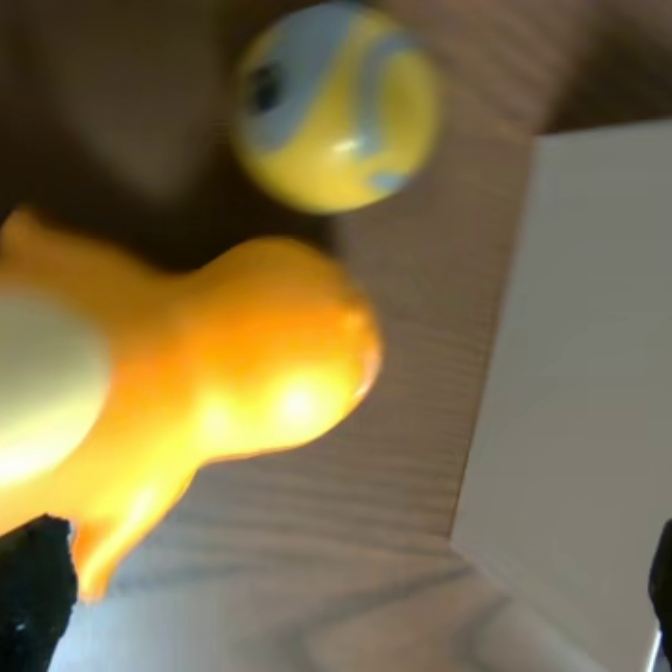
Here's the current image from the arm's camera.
If the arm must stay on the far side of the orange toy from the ball, which side of the orange toy should it be on, right or left?
A) right
B) left
=> B) left
Plotting raw top-origin pixel (x, y) centers on a standard y-up chart, which point sits nearer the chart's bottom, the ball or the orange toy?
A) the orange toy
B) the ball
=> B) the ball
If the orange toy shifted slightly right in the frame, would the horizontal distance between the orange toy and the ball shrink?
A) no
B) yes
=> B) yes
